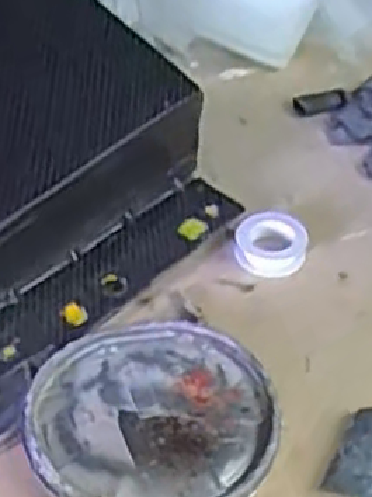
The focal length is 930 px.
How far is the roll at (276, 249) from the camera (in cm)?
67.9
